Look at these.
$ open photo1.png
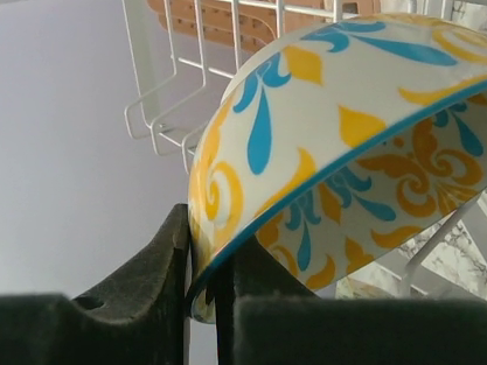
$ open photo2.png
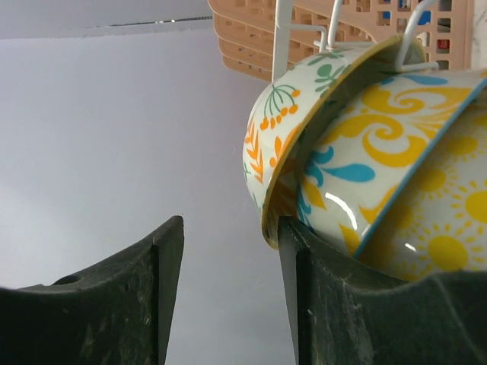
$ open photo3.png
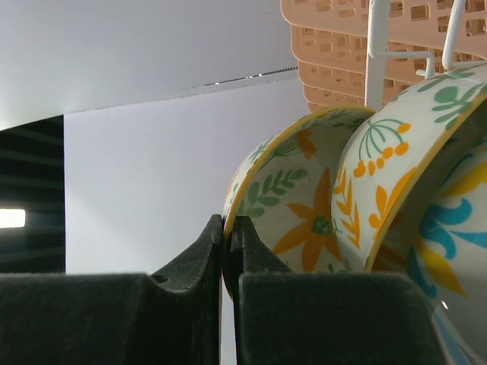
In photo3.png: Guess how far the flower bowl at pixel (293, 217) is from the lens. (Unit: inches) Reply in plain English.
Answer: It's about 6.9 in away.
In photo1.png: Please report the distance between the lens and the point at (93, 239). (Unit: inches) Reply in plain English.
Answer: Its depth is about 29.7 in.
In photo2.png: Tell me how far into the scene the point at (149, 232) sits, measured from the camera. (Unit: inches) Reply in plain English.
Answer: I'd estimate 25.5 in.
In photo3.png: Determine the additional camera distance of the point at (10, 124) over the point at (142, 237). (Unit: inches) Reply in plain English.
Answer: The gap is 5.5 in.
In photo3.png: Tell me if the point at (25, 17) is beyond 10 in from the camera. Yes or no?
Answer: yes
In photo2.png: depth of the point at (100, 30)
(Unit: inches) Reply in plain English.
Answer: About 23.6 in from the camera.
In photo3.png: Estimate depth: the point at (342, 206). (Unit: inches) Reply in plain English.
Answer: The depth is 4.3 in.
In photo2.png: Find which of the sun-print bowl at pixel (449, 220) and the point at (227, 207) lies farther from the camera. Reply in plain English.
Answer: The point at (227, 207), by depth.
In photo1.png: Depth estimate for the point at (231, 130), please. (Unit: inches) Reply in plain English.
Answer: Close to 4.3 in.
